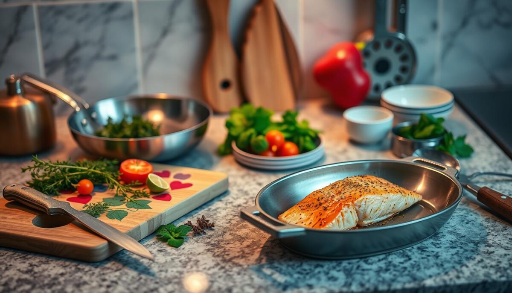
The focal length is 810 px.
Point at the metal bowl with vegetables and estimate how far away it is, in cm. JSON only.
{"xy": [132, 123], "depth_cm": 142.9}
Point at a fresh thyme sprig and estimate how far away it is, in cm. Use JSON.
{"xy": [77, 172], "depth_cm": 130.0}
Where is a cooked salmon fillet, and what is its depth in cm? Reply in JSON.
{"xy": [350, 203], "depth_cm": 113.6}
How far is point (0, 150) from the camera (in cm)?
145.3
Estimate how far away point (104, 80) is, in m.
1.69
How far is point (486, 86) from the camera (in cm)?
178.9
